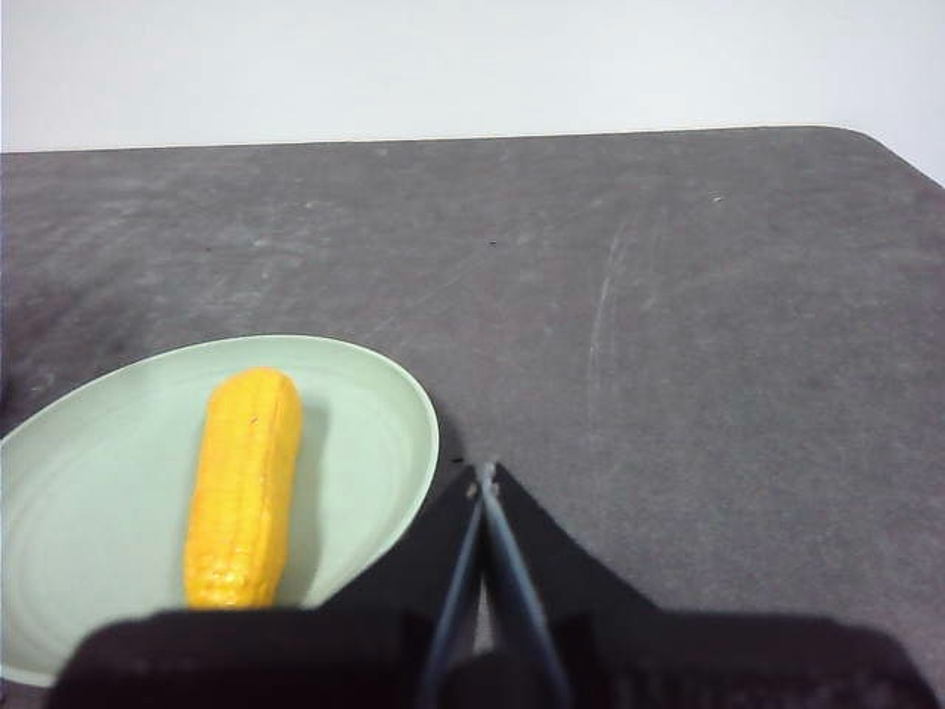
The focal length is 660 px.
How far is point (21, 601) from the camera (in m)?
0.25
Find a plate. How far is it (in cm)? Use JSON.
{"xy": [99, 468], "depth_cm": 31.6}
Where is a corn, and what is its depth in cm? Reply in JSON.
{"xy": [238, 532], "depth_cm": 23.7}
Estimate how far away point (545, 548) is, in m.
0.10
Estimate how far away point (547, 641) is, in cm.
7.5
